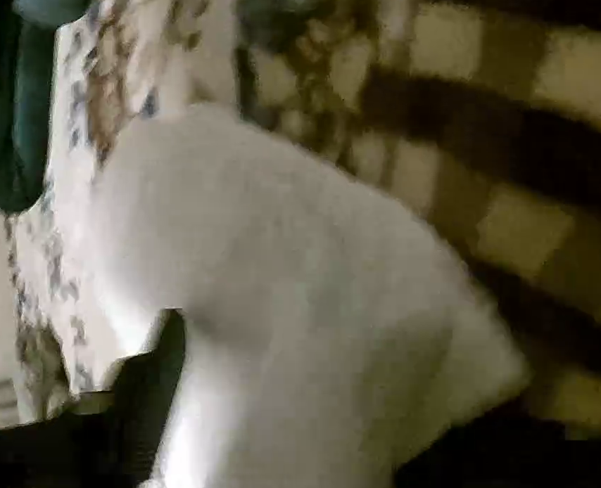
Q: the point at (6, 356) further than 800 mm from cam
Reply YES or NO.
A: YES.
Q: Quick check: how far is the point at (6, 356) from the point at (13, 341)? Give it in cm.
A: Around 11.0 cm.
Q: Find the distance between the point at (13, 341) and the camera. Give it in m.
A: Around 1.786 m.
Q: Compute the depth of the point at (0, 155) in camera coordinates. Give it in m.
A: Around 0.467 m.
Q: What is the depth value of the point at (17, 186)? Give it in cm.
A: Around 49.7 cm.
